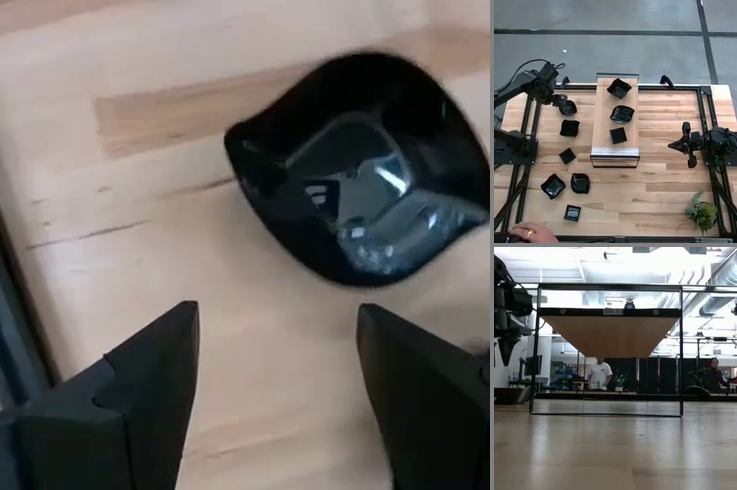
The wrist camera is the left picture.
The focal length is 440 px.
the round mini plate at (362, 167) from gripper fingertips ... 0.106 metres
